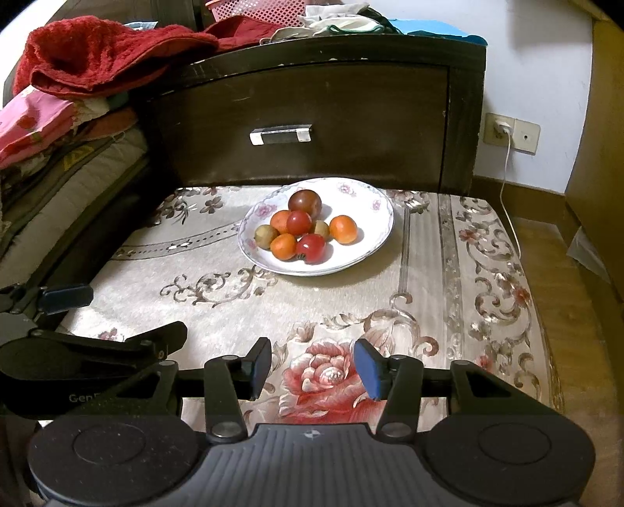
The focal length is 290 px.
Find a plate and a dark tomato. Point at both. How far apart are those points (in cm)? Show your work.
Plate: at (367, 204), depth ≈ 35.1 cm
Dark tomato: at (311, 247), depth ≈ 29.9 cm
Gap across the image ≈ 9.1 cm
Depth gap = 35.1 - 29.9 = 5.2 cm
Distance = √(gap across the image² + depth gap²) = √(9.1² + 5.2²) = 10.5 cm
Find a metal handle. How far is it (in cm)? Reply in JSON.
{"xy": [287, 132], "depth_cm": 35.9}
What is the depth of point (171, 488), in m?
0.036
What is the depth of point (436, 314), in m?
0.251
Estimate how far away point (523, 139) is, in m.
0.567
